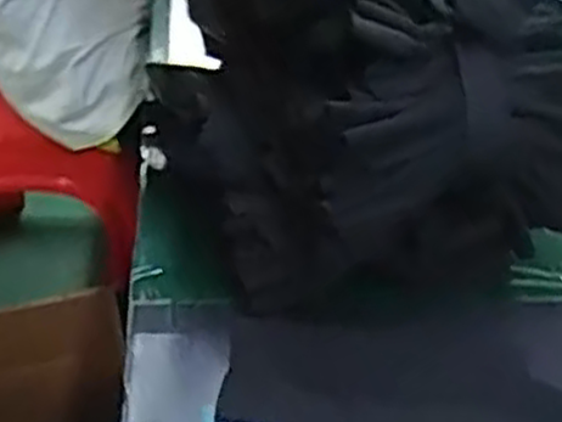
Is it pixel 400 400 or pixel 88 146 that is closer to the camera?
pixel 400 400

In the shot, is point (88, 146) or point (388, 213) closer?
point (388, 213)

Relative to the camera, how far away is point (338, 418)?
0.517m

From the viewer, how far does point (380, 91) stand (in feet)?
1.578

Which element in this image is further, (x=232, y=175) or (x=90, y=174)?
(x=90, y=174)

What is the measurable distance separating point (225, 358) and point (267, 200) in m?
0.094

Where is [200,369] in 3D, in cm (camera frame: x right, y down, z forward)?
(-4.5, 8.9, 53.7)

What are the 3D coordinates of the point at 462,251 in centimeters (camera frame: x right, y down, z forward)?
(10.5, 2.3, 54.1)

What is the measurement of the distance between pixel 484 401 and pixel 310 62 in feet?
0.689

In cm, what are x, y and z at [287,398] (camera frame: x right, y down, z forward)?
(0.4, 10.3, 52.2)

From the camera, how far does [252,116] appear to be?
1.758 ft

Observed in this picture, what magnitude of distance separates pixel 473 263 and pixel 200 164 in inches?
6.81

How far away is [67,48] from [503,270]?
1.884ft

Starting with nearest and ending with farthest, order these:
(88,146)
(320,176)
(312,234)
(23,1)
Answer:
(320,176) → (312,234) → (23,1) → (88,146)

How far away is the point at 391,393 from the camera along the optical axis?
0.523 meters

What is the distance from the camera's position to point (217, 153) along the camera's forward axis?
54.7cm

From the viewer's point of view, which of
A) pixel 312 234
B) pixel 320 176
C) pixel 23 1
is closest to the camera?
pixel 320 176

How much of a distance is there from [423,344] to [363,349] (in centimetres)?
3.5

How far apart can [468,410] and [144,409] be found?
178 mm

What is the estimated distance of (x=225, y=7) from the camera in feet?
1.842

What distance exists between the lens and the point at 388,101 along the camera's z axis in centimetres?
47.1

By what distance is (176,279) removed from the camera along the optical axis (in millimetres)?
592

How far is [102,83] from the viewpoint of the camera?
0.994m
